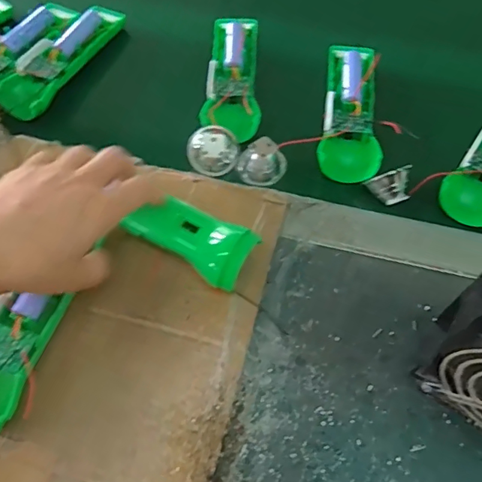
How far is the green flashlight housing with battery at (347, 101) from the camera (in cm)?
44.8
